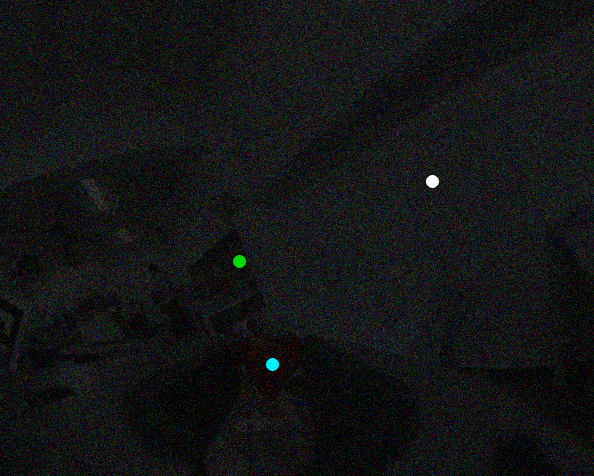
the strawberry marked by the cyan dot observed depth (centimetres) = 10
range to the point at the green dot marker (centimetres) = 235
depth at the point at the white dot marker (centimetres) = 71
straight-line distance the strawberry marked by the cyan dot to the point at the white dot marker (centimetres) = 87
